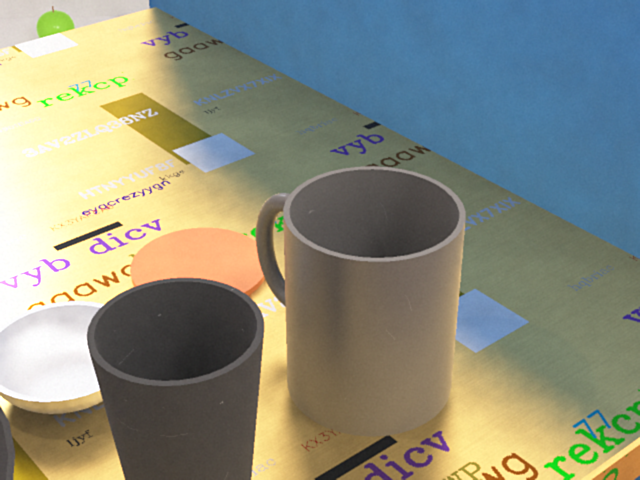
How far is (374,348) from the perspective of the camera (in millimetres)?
520

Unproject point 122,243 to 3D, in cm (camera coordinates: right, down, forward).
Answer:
(-12.7, 0.2, 70.1)

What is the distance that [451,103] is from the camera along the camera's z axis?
2.532 ft

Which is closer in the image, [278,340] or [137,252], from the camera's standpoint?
[278,340]

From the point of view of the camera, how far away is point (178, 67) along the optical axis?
933mm

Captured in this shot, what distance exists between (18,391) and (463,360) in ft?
0.788

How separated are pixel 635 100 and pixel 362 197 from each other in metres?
0.190

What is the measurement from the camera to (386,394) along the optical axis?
1.758 feet

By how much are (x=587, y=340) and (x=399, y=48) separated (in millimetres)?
282

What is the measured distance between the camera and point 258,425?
1.829 ft

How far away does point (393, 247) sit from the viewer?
1.929 ft

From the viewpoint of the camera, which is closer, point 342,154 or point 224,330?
point 224,330

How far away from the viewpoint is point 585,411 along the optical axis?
566 millimetres

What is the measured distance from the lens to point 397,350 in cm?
52.2

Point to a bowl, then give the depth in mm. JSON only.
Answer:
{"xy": [49, 359], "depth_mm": 596}

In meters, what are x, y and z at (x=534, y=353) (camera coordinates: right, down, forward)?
(0.120, 0.063, 0.606)

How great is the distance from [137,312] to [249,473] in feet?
0.283

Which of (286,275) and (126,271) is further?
(126,271)
